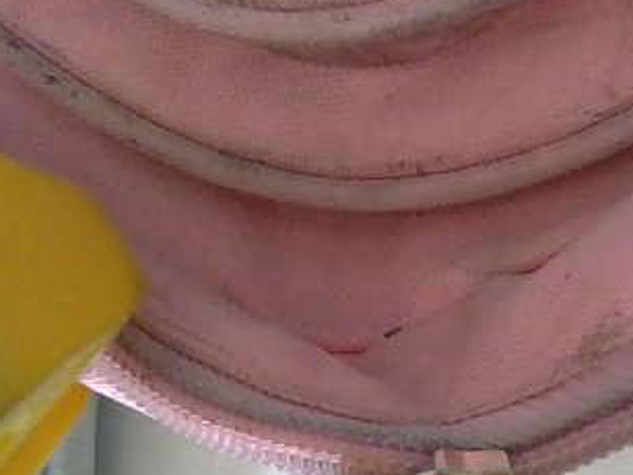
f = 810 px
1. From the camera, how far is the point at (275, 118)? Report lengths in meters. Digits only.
0.107
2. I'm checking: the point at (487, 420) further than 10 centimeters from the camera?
nope
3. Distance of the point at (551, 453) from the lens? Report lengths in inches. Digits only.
3.4
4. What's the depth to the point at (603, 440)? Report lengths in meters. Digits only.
0.084
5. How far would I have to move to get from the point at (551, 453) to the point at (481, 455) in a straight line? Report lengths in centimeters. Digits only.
0.9
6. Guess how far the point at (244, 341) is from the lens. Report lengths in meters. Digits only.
0.093
